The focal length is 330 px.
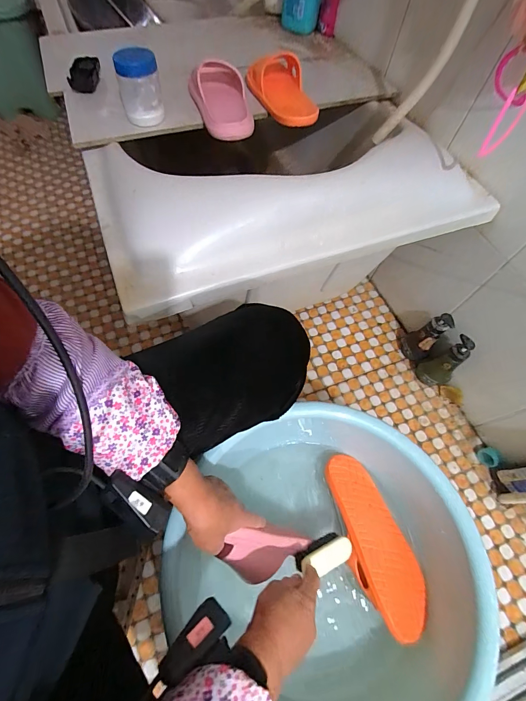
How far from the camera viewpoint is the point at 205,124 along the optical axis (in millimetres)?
592

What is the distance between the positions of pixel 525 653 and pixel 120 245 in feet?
3.371

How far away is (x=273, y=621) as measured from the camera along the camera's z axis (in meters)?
0.335

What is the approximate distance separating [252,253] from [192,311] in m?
0.223

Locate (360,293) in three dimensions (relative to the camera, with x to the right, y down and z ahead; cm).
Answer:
(30.2, -18.1, 104.8)

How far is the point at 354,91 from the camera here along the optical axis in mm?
762

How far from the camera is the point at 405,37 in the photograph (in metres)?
0.682

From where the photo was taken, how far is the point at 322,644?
0.527 metres

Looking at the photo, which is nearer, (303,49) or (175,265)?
(175,265)

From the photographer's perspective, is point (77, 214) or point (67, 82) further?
point (67, 82)

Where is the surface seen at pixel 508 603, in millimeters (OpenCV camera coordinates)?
(493, 512, 700)

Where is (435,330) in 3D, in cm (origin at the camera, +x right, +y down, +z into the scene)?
(40.9, -4.7, 81.0)

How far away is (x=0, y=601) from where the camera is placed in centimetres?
15.2

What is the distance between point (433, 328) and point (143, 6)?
154.2 cm

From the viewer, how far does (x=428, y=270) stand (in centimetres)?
85.3

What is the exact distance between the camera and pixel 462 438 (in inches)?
33.38

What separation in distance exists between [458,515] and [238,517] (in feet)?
1.064

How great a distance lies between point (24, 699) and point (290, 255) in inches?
20.74

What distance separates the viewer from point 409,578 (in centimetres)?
52.4

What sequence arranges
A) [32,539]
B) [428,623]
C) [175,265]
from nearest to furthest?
[32,539] < [175,265] < [428,623]

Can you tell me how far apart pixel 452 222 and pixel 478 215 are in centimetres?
6.0

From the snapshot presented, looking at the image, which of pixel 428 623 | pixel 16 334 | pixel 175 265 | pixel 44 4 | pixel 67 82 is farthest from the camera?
pixel 44 4

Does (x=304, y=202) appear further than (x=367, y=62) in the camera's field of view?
No
